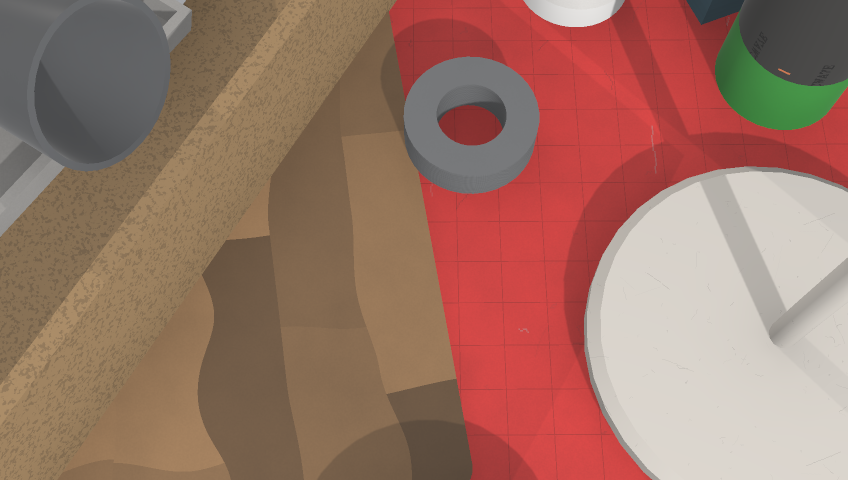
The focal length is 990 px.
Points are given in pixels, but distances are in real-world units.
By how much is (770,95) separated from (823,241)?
7.1 centimetres

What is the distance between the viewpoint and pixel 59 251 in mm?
443

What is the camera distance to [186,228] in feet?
1.317

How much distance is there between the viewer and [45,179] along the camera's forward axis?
1.336ft

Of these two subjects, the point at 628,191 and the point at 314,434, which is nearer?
the point at 314,434

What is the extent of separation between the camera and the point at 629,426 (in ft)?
1.310

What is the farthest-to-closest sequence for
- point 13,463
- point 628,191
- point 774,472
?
point 628,191
point 774,472
point 13,463

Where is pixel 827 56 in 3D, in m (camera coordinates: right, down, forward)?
(0.169, -0.077, 0.412)

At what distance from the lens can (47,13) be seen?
0.344m

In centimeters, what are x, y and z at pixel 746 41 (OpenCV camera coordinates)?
(14.4, -8.9, 43.9)

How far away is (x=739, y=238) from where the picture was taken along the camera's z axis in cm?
43.0

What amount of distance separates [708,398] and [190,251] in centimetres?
22.3

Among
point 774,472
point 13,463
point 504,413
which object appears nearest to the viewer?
point 13,463

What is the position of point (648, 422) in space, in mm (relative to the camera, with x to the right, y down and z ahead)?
(91, 74, 399)

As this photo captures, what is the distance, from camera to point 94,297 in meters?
0.358

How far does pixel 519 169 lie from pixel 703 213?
0.084 meters

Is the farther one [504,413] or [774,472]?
[504,413]

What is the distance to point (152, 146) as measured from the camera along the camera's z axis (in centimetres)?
46.3

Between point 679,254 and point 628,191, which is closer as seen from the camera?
point 679,254

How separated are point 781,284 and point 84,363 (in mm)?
288

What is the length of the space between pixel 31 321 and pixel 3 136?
0.265 feet

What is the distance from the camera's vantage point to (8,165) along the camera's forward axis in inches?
16.10

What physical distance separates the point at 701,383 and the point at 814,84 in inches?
5.60
